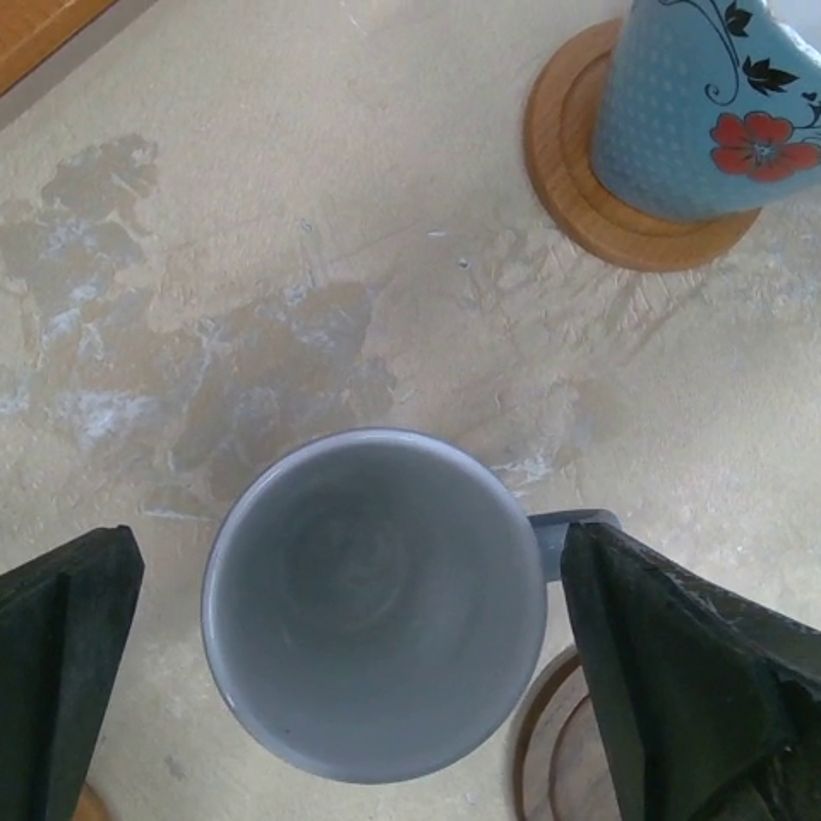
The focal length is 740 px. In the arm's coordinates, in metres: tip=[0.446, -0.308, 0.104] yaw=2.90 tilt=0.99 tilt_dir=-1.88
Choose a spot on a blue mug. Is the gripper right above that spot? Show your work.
Blue mug: pixel (777, 96)
Spot straight below the gripper: (335, 537)
Gap right in the picture ≈ 0.088 m
Gap up in the picture ≈ 0.094 m
Picture right, in the arm's axes = (cos(yaw), sin(yaw)) = (cos(2.90), sin(2.90)) = (-0.971, 0.239)
Picture up, in the arm's axes = (-sin(yaw), cos(yaw)) = (-0.239, -0.971)
Move = gap right × picture right + gap up × picture up = 0.088 × (-0.971, 0.239) + 0.094 × (-0.239, -0.971) = (-0.108, -0.070) m
Goal = tip + move = (0.446, -0.308) + (-0.108, -0.070) = (0.338, -0.378) m
Length of the move = √((-0.108)² + (-0.070)²) = 0.129 m
Lined up (within 0.02 m)? 0.129 ≥ 0.02, so no
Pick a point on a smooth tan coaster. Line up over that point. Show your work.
Smooth tan coaster: pixel (640, 242)
Spot straight below the gripper: (335, 537)
Gap right in the picture ≈ 0.100 m
Gap up in the picture ≈ 0.099 m
Picture right, in the arm's axes = (cos(yaw), sin(yaw)) = (cos(2.90), sin(2.90)) = (-0.971, 0.239)
Picture up, in the arm's axes = (-sin(yaw), cos(yaw)) = (-0.239, -0.971)
Move = gap right × picture right + gap up × picture up = 0.100 × (-0.971, 0.239) + 0.099 × (-0.239, -0.971) = (-0.121, -0.072) m
Goal = tip + move = (0.446, -0.308) + (-0.121, -0.072) = (0.325, -0.380) m
Length of the move = √((-0.121)² + (-0.072)²) = 0.141 m
Lined up to begin with (within 0.02 m)? 0.141 ≥ 0.02, so no
